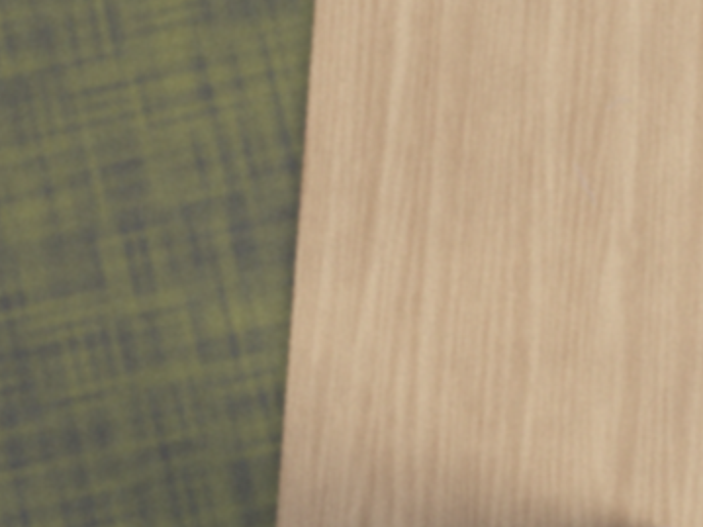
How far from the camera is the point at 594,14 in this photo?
436 mm

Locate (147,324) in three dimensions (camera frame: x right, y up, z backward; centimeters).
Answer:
(-6.8, -2.0, -41.8)

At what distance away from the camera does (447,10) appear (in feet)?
1.43

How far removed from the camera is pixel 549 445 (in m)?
0.41

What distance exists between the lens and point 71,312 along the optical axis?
41.8 centimetres

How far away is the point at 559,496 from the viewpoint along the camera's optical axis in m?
0.41

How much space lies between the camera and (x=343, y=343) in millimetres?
417

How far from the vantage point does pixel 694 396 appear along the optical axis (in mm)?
417

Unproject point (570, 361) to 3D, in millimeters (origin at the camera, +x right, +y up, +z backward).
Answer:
(72, -32, -418)

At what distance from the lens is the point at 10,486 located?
409 mm

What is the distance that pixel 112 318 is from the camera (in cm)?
41.8

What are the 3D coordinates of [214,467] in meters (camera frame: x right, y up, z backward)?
(-0.045, -0.067, -0.412)
